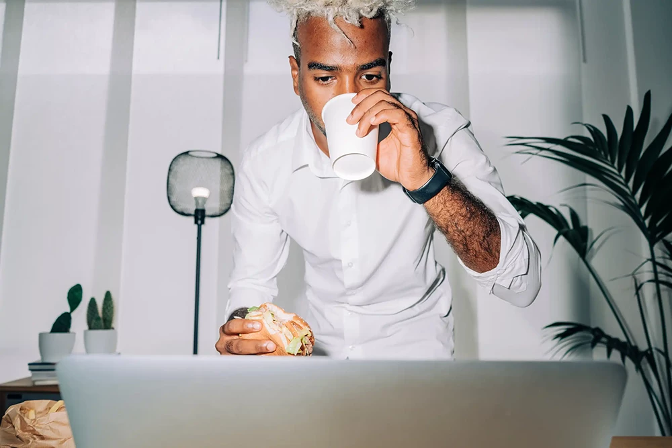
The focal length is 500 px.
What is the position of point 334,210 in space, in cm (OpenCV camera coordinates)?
(0, -4, 134)

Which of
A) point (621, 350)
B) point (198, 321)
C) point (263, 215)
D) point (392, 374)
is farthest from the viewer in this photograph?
point (198, 321)

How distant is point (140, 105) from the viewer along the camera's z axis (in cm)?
279

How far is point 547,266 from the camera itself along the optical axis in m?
2.59

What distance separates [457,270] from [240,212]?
1.53 meters

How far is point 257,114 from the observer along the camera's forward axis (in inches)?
108

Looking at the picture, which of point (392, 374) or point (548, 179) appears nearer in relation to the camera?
point (392, 374)

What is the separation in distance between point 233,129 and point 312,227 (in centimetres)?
154

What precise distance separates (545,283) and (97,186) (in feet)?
8.06

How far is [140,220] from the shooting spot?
2.72m

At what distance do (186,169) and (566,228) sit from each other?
67.9 inches

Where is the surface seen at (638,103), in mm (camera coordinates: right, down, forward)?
(1577, -627, 2607)

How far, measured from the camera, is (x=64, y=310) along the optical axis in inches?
105

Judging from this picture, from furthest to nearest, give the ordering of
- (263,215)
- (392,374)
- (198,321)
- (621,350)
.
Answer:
(198,321) → (621,350) → (263,215) → (392,374)

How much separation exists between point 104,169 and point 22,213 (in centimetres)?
51

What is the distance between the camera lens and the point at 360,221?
132 centimetres

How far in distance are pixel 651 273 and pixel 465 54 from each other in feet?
4.88

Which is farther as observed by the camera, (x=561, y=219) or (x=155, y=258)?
(x=155, y=258)

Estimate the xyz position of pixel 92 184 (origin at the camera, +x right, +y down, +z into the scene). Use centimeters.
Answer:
(-134, -22, 276)

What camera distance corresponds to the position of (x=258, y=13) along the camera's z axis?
2.79m

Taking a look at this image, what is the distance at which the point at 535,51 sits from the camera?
2779 millimetres

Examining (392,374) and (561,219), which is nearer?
(392,374)

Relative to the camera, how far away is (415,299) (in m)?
1.25
